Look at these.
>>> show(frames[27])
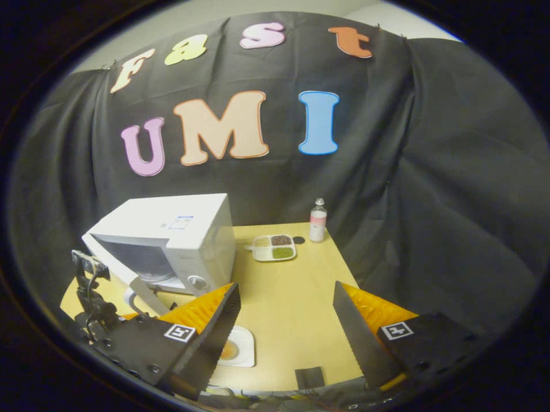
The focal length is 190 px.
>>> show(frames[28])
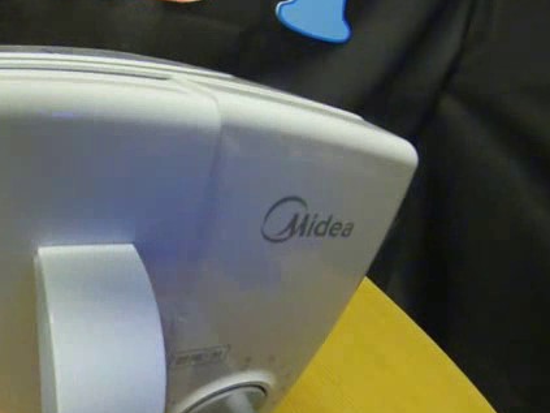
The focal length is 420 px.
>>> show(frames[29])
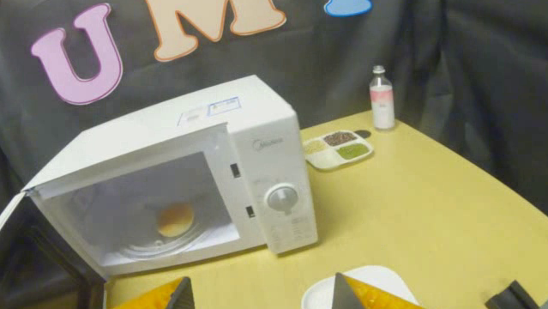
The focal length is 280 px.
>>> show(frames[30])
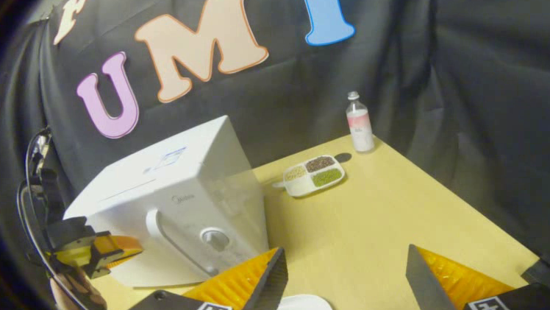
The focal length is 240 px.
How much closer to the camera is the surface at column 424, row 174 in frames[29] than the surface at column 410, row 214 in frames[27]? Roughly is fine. 11 centimetres
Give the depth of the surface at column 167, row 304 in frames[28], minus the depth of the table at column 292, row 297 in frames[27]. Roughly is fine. -36 centimetres
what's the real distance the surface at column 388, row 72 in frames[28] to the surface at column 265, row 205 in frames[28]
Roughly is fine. 64 centimetres
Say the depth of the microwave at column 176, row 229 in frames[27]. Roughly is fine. 38 centimetres
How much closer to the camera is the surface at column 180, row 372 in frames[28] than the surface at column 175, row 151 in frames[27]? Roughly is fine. 54 centimetres
